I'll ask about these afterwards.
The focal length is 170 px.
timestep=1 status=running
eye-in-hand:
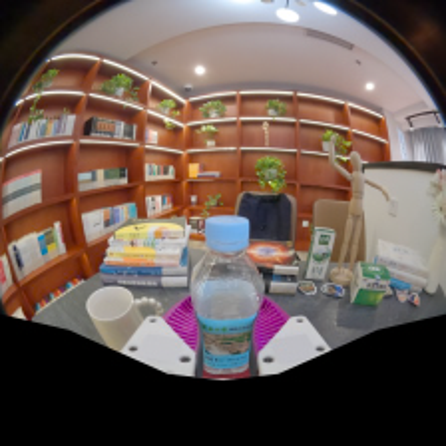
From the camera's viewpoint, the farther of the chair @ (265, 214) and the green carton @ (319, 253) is the chair.
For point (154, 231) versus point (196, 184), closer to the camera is point (154, 231).
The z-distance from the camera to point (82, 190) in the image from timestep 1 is 106 cm.
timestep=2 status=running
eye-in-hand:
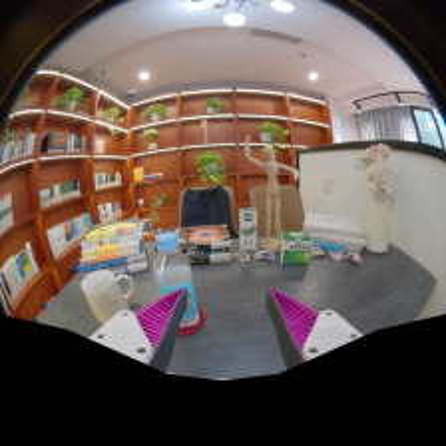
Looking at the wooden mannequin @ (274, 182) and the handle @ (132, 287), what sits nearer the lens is the handle.
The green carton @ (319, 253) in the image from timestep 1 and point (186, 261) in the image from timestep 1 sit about 33 cm from each other.
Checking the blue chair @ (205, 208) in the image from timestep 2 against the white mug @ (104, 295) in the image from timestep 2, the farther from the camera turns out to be the blue chair.
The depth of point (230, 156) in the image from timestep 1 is 237 cm.
